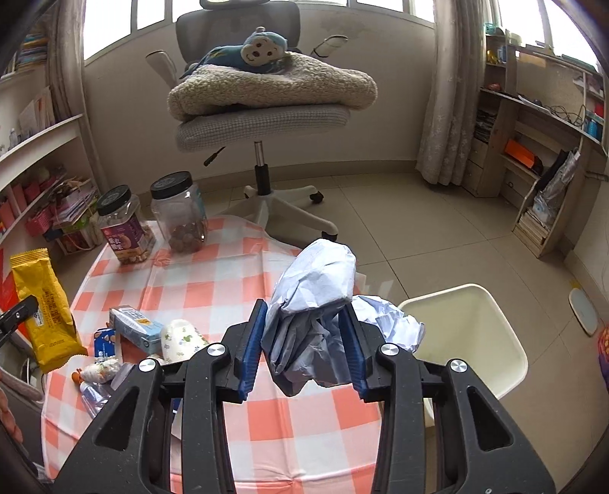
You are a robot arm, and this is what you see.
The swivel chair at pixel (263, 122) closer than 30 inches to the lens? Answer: Yes
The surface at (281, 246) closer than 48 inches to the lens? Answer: Yes
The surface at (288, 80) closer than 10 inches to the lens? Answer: No
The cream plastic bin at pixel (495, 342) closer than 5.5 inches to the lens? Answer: No
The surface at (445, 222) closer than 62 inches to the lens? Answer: Yes
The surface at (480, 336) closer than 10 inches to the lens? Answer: No
